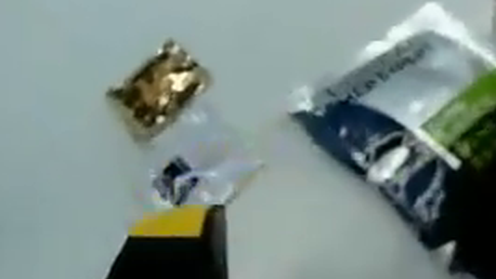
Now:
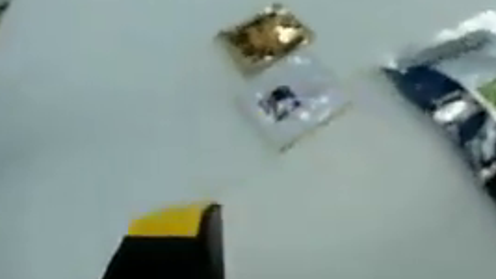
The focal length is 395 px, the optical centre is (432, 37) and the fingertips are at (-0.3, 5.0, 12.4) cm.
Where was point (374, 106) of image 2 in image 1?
[291, 168]
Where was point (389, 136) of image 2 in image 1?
[313, 210]
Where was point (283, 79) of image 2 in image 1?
[177, 146]
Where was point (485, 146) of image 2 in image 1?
[439, 213]
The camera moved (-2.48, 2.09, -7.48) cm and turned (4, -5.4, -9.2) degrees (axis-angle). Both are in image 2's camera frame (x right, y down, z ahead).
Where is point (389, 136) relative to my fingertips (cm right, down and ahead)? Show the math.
Match in image 1: (313, 210)
Lens distortion: too large to triangulate
Depth by eye ≈ 23.1 cm
Right of the camera = (x - centre x) · depth / focal length = (389 - 432) · 23.1 / 395 = -2.5 cm
Down from the camera = (y - centre y) · depth / focal length = (136 - 37) · 23.1 / 395 = 5.8 cm
From the fingertips = (right, down, depth) - fingertips = (-2.5, 5.8, 23.1) - (-0.3, 5.0, 12.4) = (-2.2, 0.8, 10.7) cm
Between the fingers? no
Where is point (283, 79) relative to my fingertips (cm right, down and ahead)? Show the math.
Match in image 1: (177, 146)
Lens distortion: too large to triangulate
Depth by eye ≈ 25.7 cm
Right of the camera ≈ -10.3 cm
Down from the camera ≈ 2.9 cm
From the fingertips = (right, down, depth) - fingertips = (-10.3, 2.9, 25.7) - (-0.3, 5.0, 12.4) = (-10.0, -2.1, 13.3) cm
Between the fingers? no
